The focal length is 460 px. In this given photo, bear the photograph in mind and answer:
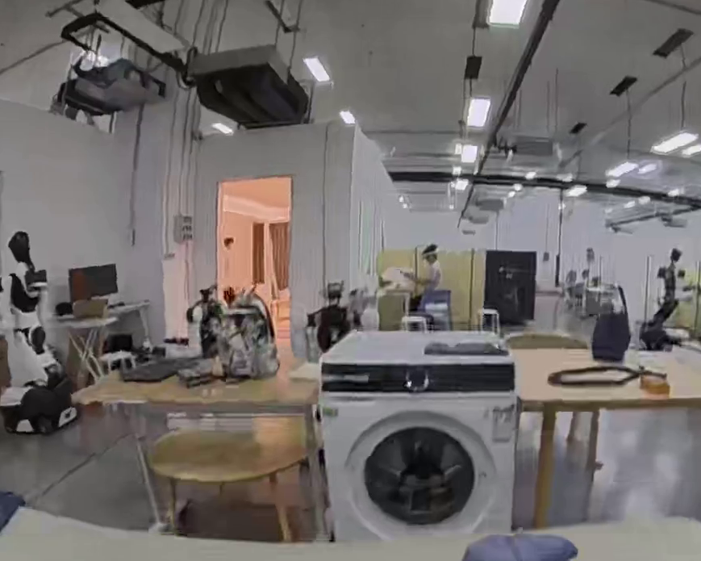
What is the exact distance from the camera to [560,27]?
247.40 inches

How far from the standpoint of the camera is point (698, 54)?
5.640 meters

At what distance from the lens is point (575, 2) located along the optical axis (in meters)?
5.502

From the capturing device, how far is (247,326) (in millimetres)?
1660

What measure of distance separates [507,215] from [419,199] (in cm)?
165.7

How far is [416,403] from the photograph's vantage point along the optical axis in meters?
1.282

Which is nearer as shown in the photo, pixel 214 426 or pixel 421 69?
pixel 214 426

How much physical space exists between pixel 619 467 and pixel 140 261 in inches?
237.05

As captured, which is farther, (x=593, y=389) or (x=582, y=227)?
(x=582, y=227)

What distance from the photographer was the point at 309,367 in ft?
5.783

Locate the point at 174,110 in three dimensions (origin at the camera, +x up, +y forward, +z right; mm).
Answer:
(2342, 6018, -2525)

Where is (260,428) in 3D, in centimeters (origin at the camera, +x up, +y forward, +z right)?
(-62.8, 199.3, -42.8)

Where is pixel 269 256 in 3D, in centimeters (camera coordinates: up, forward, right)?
(37.6, 690.5, -120.4)

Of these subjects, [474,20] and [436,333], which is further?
[474,20]

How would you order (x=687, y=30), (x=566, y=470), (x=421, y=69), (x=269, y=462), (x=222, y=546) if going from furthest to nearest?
(x=421, y=69)
(x=687, y=30)
(x=566, y=470)
(x=269, y=462)
(x=222, y=546)

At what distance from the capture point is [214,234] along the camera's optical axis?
663.7cm

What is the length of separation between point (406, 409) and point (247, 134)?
605.2 cm

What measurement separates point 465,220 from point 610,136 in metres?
3.246

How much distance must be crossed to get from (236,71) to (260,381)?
4.560m

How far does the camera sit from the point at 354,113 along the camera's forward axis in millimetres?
8970

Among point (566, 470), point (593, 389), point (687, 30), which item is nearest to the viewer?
point (593, 389)

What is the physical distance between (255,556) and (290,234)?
5784 millimetres

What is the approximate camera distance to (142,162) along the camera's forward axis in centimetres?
604.2
